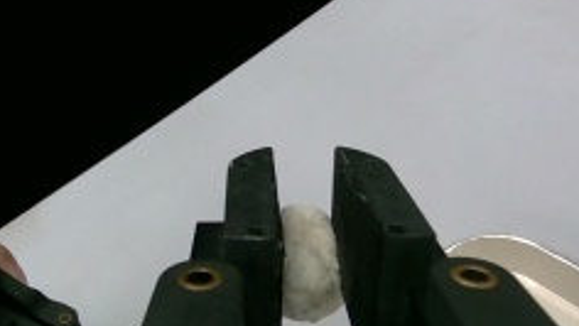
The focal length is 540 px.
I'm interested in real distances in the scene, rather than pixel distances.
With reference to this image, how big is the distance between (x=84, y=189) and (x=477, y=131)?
337 mm

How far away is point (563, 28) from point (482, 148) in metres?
0.124

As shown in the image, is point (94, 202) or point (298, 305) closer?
point (298, 305)

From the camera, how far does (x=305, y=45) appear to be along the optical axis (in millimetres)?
513

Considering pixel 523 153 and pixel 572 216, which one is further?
pixel 523 153

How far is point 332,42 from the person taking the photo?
49.8 centimetres

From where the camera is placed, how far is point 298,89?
45.9 centimetres

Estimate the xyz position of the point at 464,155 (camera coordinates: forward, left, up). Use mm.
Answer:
(324, -104, 4)

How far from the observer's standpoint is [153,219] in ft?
1.315

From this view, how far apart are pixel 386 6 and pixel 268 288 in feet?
1.539

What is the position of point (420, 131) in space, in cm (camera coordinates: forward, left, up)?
(35.5, -8.5, 2.1)

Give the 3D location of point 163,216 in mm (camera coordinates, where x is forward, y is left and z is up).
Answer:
(397, 96, -41)

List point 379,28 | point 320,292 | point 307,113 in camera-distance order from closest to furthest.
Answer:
point 320,292, point 307,113, point 379,28

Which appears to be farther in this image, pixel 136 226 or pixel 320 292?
pixel 136 226

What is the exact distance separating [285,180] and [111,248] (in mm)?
142

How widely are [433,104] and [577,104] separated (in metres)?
0.087

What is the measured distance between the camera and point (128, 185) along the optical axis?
1.480ft

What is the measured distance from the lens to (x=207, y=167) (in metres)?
0.425

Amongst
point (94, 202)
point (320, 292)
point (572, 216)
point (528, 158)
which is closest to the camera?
point (320, 292)

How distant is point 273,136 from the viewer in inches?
16.54

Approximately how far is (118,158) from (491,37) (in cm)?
33.6

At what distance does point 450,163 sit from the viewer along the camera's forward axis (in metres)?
0.324

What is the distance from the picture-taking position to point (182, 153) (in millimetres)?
455
